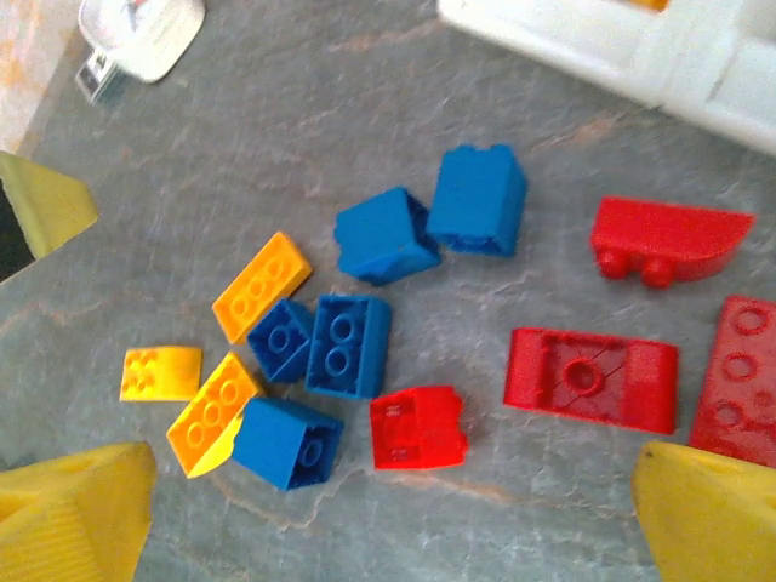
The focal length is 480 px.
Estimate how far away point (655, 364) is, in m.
0.166
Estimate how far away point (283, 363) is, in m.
0.252
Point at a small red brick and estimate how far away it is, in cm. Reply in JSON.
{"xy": [418, 427], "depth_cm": 18.5}
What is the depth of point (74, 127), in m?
0.464
